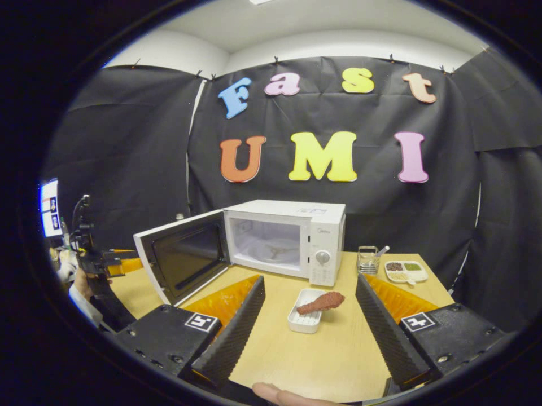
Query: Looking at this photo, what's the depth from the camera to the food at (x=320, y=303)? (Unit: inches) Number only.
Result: 13.5
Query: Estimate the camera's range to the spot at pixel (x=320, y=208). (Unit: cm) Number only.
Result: 68.5
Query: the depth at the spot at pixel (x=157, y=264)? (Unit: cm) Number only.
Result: 38.7
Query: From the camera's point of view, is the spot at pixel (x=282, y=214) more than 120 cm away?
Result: No
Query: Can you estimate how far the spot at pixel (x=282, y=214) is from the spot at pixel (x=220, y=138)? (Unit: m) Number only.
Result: 0.857
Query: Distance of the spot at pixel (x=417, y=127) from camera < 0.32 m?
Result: No
